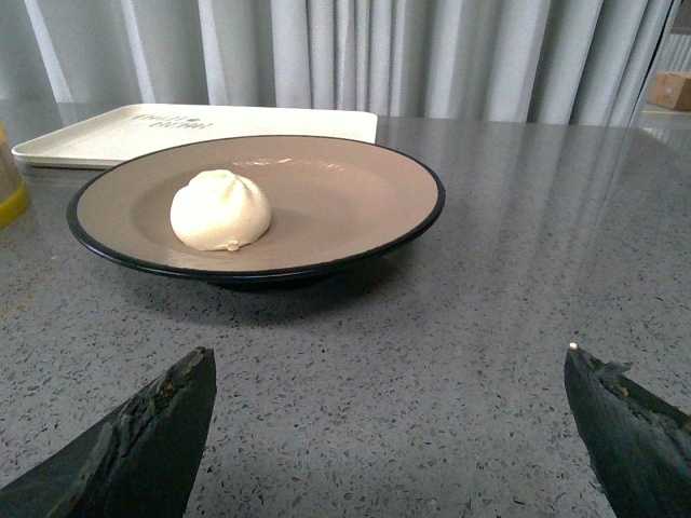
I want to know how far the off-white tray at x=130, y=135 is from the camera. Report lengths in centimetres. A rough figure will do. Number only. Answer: 56
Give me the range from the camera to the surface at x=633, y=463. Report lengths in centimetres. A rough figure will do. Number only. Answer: 8
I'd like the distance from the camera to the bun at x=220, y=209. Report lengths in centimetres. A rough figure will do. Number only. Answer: 23
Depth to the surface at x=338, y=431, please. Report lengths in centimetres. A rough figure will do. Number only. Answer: 17
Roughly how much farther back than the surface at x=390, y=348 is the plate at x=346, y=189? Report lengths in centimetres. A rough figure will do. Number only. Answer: 11
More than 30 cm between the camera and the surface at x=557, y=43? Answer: yes
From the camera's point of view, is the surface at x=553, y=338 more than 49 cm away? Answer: no
